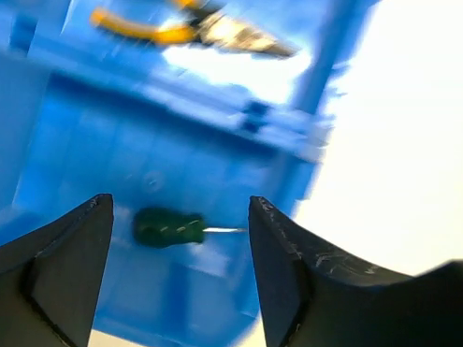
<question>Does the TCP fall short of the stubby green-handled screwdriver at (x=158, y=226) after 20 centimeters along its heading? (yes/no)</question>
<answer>no</answer>
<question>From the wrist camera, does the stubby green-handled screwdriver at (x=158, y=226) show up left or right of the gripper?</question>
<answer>My answer: left.</answer>
